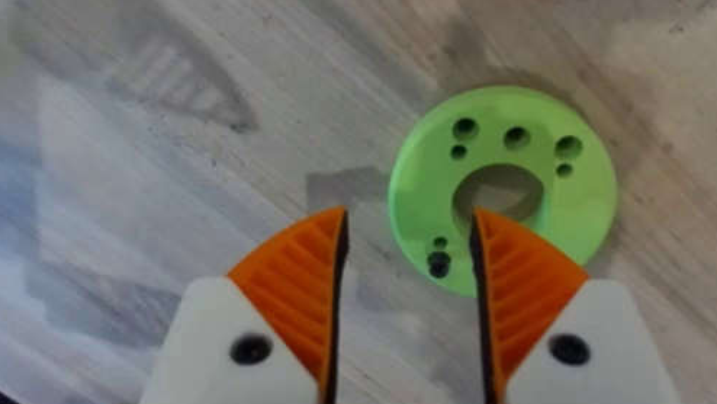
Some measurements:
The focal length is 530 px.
Prompt: Quick sanity check: pixel [118, 115] more than 0.6 meters out from the camera?
Response: No.

Prompt: What's the z-distance of pixel [395, 147] from the camera, in meters? Reply in plain English.
Response: The camera is separated from pixel [395, 147] by 0.229 meters.

Prompt: Could you tell me how far apart pixel [113, 263] and pixel [19, 378] really are, in meters? Reply in plain English.
Response: In the real scene, pixel [113, 263] and pixel [19, 378] are separated by 0.118 meters, point to point.

Prompt: How much distance separates the camera from pixel [73, 167], in meters? Reply in plain English.
Response: The estimated depth of pixel [73, 167] from the camera is 0.261 meters.

